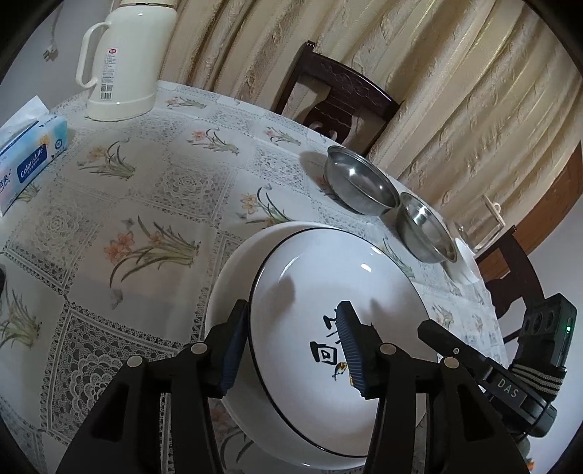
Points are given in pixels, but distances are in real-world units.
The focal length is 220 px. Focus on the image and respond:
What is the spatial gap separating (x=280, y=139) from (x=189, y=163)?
0.672 feet

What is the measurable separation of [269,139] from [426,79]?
559 mm

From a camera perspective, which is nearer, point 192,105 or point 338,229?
point 338,229

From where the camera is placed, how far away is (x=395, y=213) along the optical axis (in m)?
0.42

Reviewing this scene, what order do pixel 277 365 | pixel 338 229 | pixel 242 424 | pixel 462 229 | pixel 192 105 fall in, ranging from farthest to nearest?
pixel 462 229
pixel 192 105
pixel 338 229
pixel 277 365
pixel 242 424

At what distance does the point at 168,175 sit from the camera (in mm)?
204

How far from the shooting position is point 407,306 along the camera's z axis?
0.19 meters

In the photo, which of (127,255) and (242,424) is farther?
(127,255)

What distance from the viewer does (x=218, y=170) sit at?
245 millimetres

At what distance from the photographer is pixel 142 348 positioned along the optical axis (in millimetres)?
110

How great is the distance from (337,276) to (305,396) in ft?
0.34

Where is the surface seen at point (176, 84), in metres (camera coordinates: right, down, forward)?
(-0.244, -0.344, 0.332)

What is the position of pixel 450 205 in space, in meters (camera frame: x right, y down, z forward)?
(0.709, -0.188, 0.807)

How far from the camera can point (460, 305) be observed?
1.150 feet

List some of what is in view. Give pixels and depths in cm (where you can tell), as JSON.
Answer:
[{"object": "glass cup", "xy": [481, 226]}, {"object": "plain white plate", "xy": [230, 277], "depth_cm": 13.2}, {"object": "tissue pack", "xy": [29, 157]}, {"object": "cream thermos jug", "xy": [124, 62]}]

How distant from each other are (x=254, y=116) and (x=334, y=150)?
0.18 metres

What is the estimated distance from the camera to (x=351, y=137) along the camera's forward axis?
2.462 ft

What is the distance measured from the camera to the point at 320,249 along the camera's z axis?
0.18 meters
